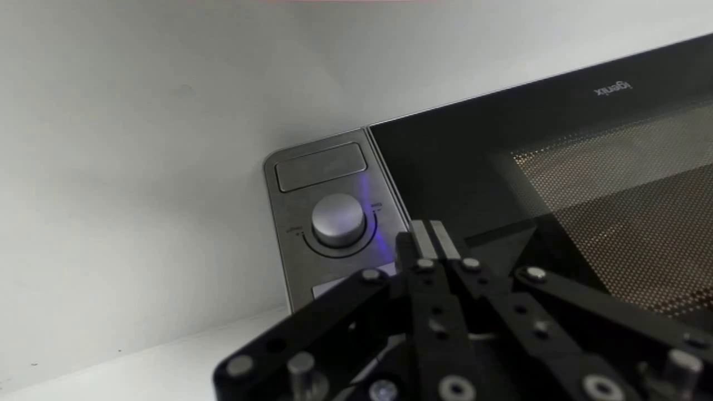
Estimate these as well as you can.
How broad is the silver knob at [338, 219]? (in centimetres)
3.0 cm.

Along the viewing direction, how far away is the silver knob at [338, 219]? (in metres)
0.216 m.

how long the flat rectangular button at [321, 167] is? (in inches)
2.3 in.

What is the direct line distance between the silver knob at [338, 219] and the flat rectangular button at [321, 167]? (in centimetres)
5.1 cm.

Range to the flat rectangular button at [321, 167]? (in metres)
0.254 m.

